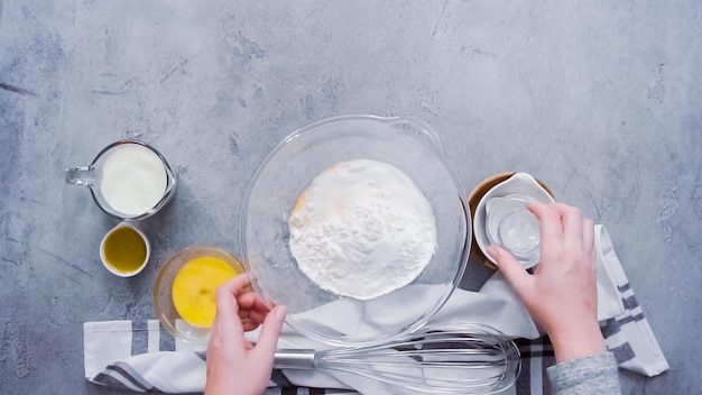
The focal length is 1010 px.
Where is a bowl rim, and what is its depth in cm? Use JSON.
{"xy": [362, 119], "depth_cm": 109.4}
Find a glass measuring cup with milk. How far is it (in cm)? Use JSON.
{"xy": [127, 180], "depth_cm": 111.6}
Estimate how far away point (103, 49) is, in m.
1.161
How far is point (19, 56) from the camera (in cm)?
116.2
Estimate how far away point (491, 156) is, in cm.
116.4
